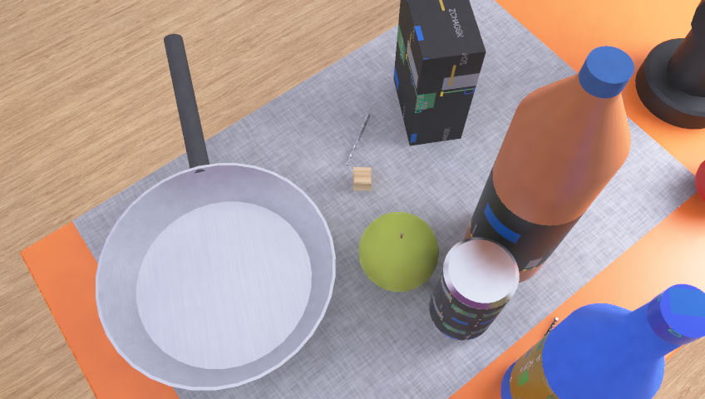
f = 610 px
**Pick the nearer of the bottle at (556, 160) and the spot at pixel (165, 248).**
The bottle at (556, 160)

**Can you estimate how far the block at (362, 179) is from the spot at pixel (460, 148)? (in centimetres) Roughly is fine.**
13 cm

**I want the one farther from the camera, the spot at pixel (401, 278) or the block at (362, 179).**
The block at (362, 179)

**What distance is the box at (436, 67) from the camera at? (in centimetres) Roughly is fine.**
60 cm

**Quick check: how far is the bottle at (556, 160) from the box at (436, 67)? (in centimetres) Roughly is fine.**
20 cm

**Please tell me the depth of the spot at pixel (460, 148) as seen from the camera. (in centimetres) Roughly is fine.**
72 cm

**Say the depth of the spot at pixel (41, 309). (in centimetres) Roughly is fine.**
151 cm

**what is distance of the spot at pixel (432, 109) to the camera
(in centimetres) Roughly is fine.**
66 cm

